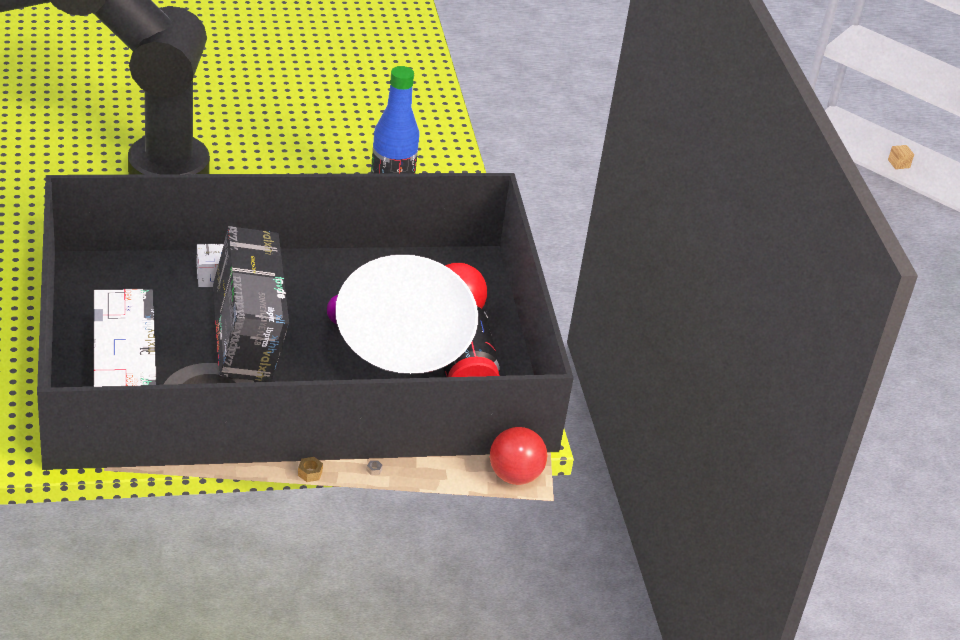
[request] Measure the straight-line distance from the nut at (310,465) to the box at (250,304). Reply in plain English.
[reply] Somewhere around 0.7 feet.
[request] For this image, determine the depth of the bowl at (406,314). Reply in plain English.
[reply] 7.2 feet or so.
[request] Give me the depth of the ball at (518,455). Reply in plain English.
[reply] 6.7 feet or so.
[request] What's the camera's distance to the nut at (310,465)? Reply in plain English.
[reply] I'd estimate 6.8 feet.
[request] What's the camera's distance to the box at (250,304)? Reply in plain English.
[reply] Somewhere near 6.9 feet.
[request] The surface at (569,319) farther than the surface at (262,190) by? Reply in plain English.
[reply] Close to 4.1 feet.
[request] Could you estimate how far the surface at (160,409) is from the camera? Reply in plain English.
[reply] Close to 6.6 feet.
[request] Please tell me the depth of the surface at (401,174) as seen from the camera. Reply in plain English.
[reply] 7.7 feet.
